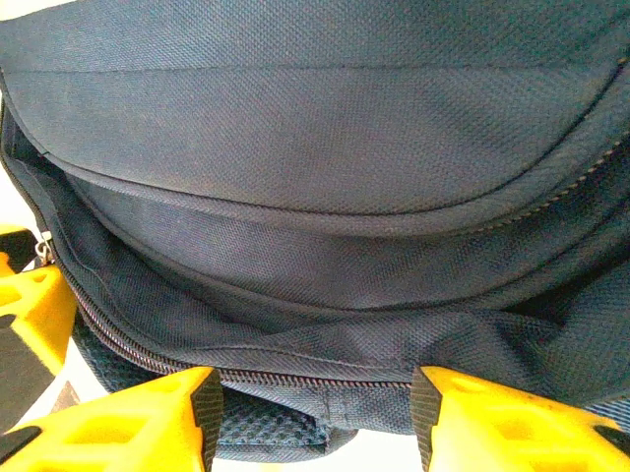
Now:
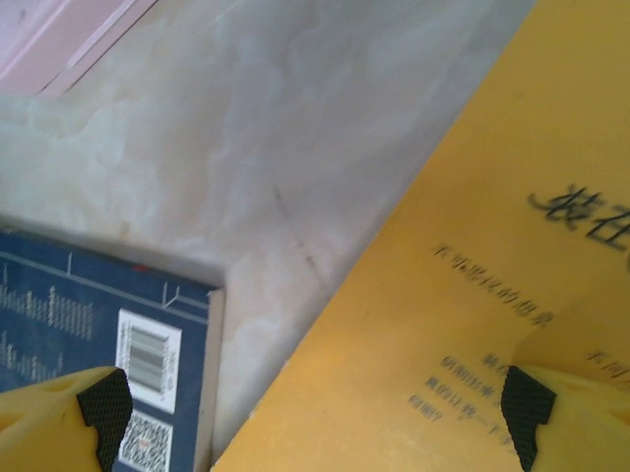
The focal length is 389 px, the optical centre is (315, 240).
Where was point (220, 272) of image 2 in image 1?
out of view
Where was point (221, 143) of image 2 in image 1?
out of view
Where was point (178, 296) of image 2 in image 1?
out of view
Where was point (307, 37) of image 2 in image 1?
out of view
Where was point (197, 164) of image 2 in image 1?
out of view
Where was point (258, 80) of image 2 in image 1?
out of view
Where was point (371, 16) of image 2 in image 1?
out of view
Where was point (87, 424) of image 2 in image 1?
on the gripper
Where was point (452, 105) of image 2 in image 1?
out of view
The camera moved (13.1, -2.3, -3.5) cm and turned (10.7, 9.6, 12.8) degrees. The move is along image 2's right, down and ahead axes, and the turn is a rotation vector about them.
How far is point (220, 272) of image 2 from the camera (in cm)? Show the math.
In image 1: out of view, so can't triangulate
Estimated depth ≈ 13.9 cm
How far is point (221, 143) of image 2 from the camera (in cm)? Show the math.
In image 1: out of view, so can't triangulate
Estimated depth ≈ 13.2 cm
